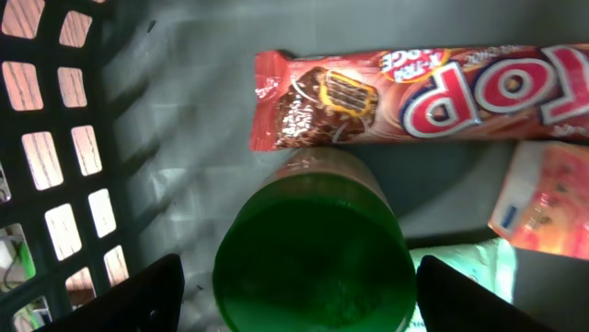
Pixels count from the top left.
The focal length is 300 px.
depth of the spot at pixel (306, 47) = 0.157 m
farthest of the spot at pixel (354, 218) and the spot at pixel (565, 123) = The spot at pixel (565, 123)
closer to camera (the spot at pixel (241, 247) vs the spot at pixel (44, 237)) = The spot at pixel (241, 247)
estimated depth of the spot at pixel (532, 112) = 0.136 m
